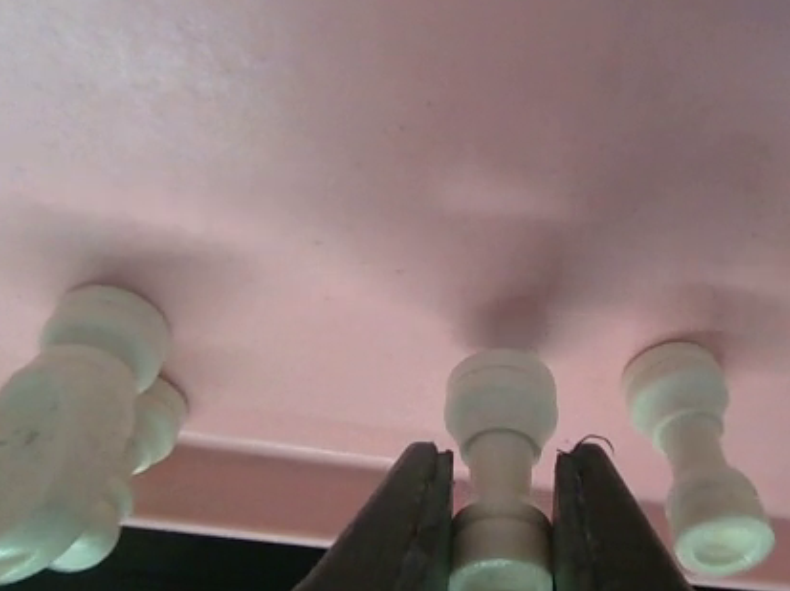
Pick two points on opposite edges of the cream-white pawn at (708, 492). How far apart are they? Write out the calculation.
True size ≈ 3.4 cm
Opposite edges: (660, 345), (735, 572)
Apparent size = √((735 - 660)² + (572 - 345)²) = 239 px
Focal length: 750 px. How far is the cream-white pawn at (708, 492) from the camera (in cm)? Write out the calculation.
Distance from the camera = focal length · true size / apparent size = 750 · 3.4 / 239 = 10.7 cm
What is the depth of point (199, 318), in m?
0.113
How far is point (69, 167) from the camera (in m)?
0.097
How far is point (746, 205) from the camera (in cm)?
10.5
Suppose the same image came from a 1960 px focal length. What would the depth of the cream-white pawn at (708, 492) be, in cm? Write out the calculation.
Distance from the camera = focal length · true size / apparent size = 1960 · 3.4 / 239 = 27.9 cm
